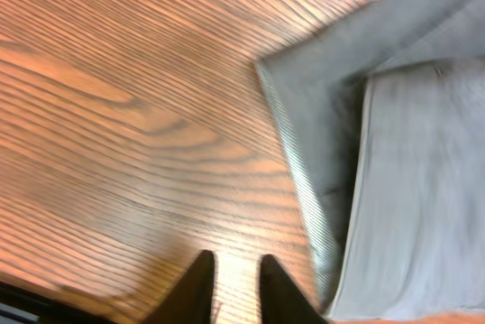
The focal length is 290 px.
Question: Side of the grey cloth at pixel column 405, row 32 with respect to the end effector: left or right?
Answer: Right

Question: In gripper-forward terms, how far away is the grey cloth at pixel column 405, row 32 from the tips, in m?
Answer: 0.156 m

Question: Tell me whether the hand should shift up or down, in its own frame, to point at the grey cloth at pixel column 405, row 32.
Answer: Up

